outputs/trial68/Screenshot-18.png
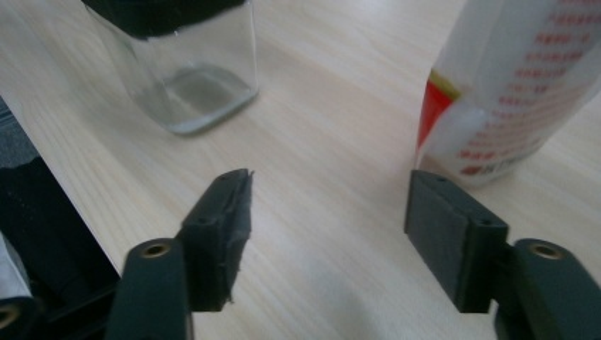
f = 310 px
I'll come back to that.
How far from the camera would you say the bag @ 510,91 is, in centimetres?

Around 11.2cm.

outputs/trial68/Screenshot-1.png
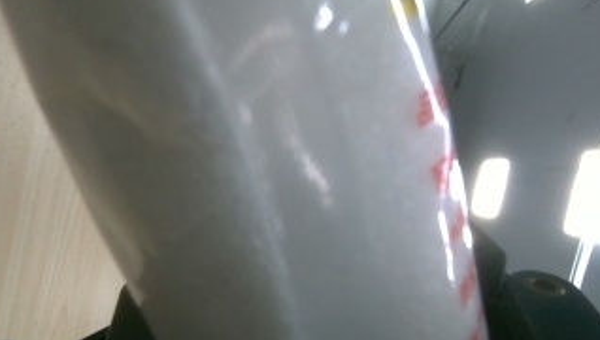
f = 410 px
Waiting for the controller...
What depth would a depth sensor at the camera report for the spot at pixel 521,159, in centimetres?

234.4cm.

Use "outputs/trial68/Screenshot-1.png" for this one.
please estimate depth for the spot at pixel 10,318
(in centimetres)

Its depth is about 24.0cm.

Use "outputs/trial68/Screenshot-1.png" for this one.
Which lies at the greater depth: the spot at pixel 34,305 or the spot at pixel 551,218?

The spot at pixel 551,218 is deeper.

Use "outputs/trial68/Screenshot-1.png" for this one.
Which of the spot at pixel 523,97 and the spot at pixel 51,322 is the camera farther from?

The spot at pixel 523,97, it's more distant.

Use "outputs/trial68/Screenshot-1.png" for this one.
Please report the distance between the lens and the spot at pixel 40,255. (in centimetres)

About 25.8cm from the camera.

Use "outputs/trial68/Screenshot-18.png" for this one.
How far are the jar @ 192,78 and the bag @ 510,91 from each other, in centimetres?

The distance is about 15.0cm.

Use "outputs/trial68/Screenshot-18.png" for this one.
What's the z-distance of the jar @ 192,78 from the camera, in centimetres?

Around 17.0cm.

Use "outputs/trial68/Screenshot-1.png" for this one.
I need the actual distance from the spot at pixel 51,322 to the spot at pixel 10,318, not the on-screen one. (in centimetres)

That's roughly 5.0cm.

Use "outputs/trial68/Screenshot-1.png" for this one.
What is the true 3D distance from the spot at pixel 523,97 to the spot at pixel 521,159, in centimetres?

I get 35.6cm.

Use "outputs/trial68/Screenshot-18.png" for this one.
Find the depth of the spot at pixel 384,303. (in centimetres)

Depth: 13.7cm.

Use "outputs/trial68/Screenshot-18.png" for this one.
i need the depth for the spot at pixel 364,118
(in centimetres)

Approximately 21.3cm.

